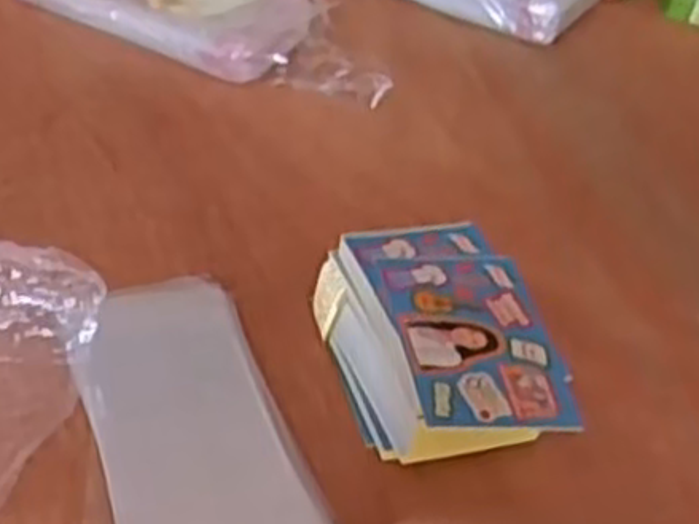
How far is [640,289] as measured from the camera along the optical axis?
584 millimetres

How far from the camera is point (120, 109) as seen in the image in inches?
25.58

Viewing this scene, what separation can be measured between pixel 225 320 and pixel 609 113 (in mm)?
334

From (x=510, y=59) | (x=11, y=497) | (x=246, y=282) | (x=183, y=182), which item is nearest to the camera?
(x=11, y=497)

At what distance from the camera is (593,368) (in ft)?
1.751

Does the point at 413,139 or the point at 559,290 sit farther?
the point at 413,139

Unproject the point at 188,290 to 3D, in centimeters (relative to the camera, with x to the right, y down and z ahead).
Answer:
(-7.7, 1.4, 51.7)

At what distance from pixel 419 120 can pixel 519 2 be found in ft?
0.465

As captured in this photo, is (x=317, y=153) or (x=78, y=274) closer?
(x=78, y=274)

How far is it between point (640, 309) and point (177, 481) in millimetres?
258

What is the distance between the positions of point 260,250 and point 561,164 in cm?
20.0

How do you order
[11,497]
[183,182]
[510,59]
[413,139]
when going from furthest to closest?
[510,59], [413,139], [183,182], [11,497]

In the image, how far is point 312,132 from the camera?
656 millimetres

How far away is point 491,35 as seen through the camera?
77.4 centimetres

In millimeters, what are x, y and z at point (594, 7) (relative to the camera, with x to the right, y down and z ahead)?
(171, -183, 826)

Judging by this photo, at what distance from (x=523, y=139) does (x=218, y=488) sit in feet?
1.086

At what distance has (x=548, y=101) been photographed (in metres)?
0.727

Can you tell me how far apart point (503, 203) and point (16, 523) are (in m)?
0.328

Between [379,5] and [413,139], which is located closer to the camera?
[413,139]

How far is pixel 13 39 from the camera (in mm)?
698

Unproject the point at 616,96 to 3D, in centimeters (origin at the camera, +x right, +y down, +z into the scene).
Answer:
(16.9, -10.7, 74.9)

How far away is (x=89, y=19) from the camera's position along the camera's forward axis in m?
0.704

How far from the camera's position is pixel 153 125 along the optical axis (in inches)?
25.22
